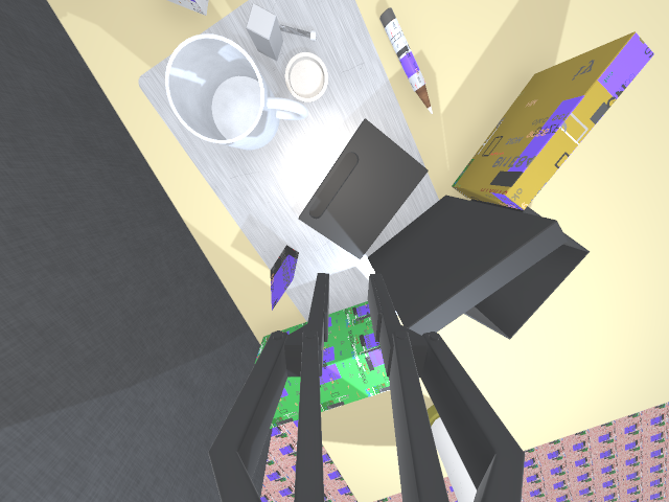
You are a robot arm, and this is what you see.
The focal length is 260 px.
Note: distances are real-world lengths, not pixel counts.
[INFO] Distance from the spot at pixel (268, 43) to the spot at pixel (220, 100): 9.0 cm
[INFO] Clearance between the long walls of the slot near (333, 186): 1.9 cm
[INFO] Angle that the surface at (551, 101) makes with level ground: 90 degrees
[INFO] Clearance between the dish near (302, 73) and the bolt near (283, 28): 1.4 cm
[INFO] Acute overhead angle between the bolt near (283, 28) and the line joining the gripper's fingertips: 10 degrees
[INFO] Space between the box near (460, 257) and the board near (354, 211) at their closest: 1.2 cm
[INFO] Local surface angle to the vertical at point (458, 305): 90 degrees
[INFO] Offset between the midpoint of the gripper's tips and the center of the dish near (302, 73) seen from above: 17.9 cm
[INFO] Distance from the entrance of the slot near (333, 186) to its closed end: 1.4 cm
